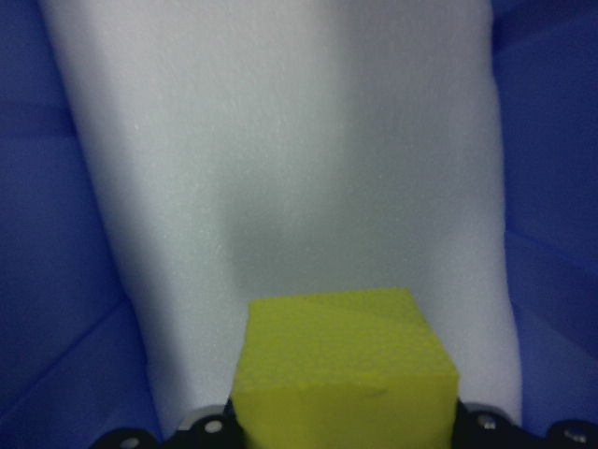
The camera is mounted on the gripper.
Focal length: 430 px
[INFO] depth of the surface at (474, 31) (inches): 7.5
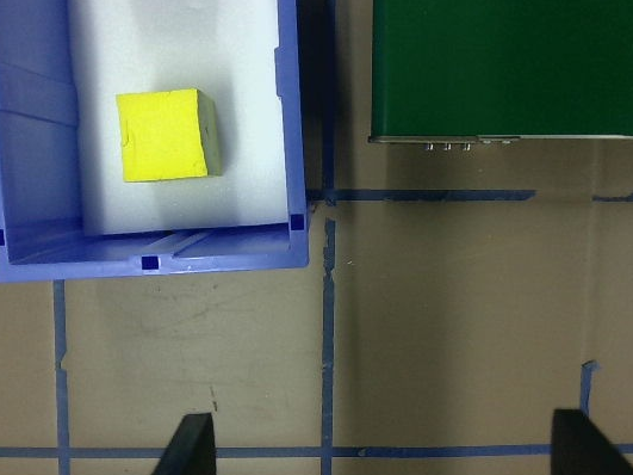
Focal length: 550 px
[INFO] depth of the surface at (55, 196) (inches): 16.5
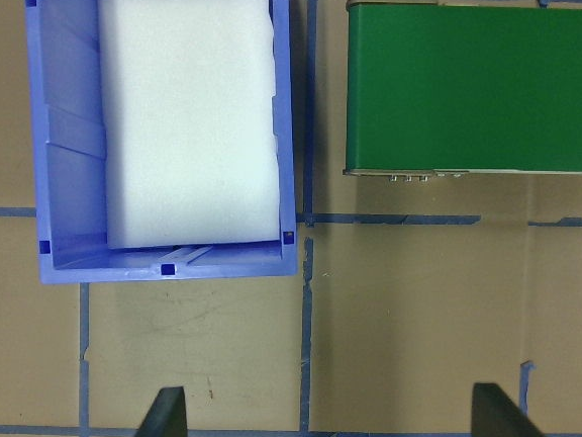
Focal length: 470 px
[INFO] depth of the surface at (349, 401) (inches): 19.9
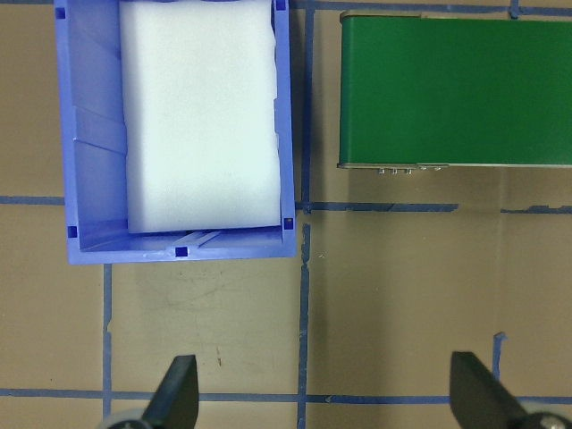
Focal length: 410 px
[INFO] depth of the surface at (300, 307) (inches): 19.9
